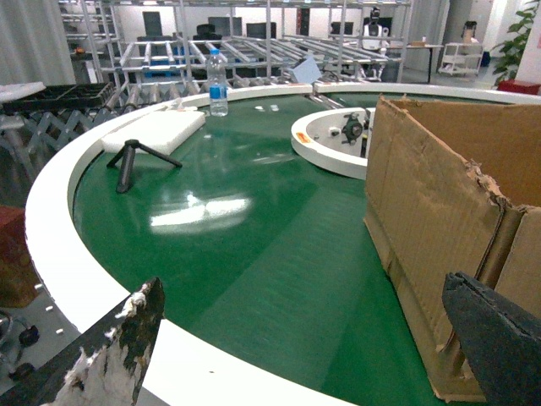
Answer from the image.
**How far away from the fingertips is the box @ (442, 217) (centimetres)?**
From the fingertips, the distance to the box @ (442, 217) comes to 22.3 cm.

